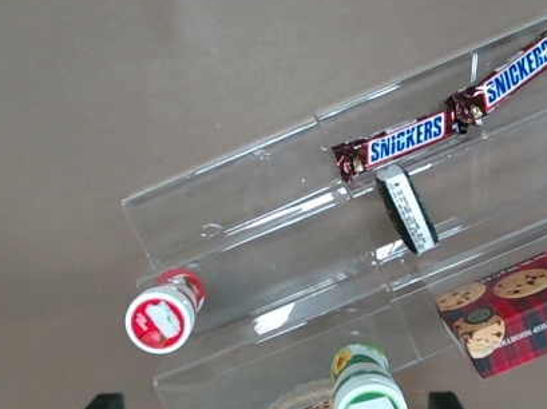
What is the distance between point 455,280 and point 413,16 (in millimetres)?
279

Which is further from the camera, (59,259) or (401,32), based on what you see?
(59,259)

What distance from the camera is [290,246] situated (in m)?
0.584

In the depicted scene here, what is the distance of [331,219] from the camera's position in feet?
1.898

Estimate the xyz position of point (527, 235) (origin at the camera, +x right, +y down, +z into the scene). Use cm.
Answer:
(27.7, 3.4, 55.9)

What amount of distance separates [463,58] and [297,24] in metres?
0.178

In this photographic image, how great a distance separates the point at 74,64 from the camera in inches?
22.61

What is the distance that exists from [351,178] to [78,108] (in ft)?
0.972

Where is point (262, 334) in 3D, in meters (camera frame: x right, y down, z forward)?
(-0.011, 0.135, 0.547)

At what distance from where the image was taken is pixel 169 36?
0.567 meters

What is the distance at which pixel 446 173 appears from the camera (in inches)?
22.31

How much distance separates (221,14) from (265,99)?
0.098 m

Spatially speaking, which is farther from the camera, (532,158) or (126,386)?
(126,386)

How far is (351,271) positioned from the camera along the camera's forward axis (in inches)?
22.87

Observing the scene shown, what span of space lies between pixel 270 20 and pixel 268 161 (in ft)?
0.478

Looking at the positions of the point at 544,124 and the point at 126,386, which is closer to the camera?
the point at 544,124

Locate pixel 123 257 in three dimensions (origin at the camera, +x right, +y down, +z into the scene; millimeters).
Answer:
(-164, 58, 597)

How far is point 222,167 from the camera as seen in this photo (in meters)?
0.573

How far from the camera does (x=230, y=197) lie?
57.7cm

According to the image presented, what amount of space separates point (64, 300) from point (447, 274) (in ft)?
1.374

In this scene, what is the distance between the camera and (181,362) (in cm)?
55.2
